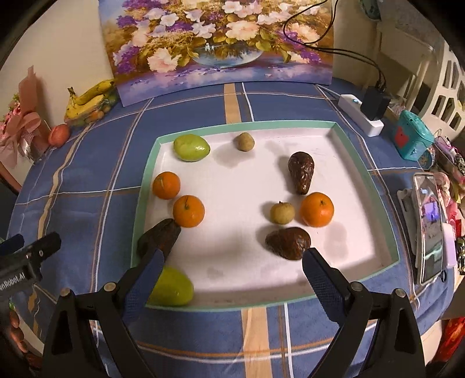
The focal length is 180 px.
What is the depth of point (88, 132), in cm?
35.4
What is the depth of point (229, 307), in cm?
14.2
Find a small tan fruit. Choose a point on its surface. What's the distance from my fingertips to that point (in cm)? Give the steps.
Where the fingertips would meet: at (233, 248), depth ~ 12.9 cm
Small tan fruit: at (281, 213), depth ~ 18.0 cm
Forward = object depth - fingertip depth = 18.0 - 12.9 = 5.1 cm
Right of the fingertips ~ 5.1 cm
Down from the fingertips ~ -2.2 cm
Total distance = sqrt(forward**2 + right**2 + down**2) = sqrt(5.1**2 + 5.1**2 + (-2.2)**2) = 7.5 cm
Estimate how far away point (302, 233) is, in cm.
15.6
